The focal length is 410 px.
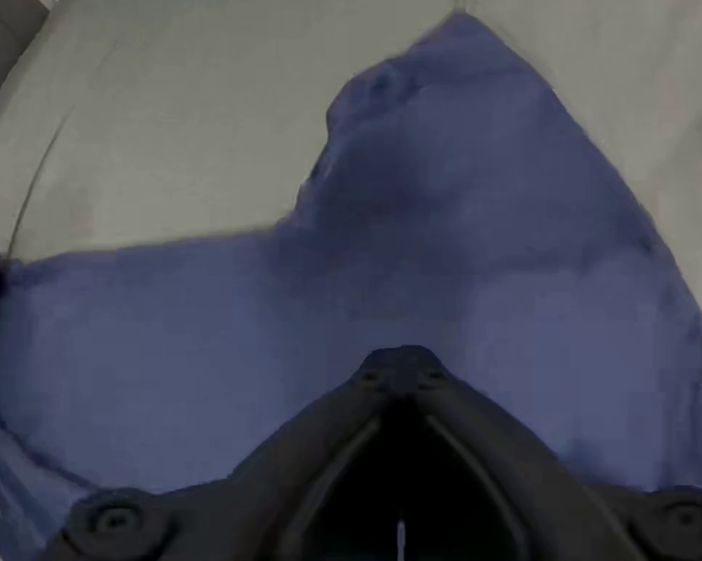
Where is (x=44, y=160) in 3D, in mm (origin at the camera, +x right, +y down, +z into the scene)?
(-403, -127, 431)

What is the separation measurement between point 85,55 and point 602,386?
744 mm

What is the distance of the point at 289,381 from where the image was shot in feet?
0.753

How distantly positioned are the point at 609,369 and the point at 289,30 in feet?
1.174

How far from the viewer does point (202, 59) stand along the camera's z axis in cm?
35.8

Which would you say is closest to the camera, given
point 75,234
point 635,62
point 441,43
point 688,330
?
point 688,330

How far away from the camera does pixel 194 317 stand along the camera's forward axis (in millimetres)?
263

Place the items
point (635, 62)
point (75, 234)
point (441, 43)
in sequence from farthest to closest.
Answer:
point (75, 234)
point (441, 43)
point (635, 62)

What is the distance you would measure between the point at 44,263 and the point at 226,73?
0.880 ft

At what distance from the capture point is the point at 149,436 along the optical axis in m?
0.251

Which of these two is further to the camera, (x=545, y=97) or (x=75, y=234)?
(x=75, y=234)

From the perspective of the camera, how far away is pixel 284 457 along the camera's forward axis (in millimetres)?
73

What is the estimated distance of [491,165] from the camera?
216 millimetres

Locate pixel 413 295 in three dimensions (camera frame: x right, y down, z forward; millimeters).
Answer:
(33, 8, 219)

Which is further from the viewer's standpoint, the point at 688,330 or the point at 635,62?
the point at 635,62

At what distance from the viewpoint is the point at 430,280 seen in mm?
217

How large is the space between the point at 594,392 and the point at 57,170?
546 mm

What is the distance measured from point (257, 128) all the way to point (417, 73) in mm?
128

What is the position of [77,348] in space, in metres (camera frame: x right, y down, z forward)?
(-0.226, 0.068, 0.301)

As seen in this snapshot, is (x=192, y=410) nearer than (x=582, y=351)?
No

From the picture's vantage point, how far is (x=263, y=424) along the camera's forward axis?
227mm

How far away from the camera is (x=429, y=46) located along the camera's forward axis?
0.255 metres

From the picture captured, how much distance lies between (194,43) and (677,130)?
1.477 feet
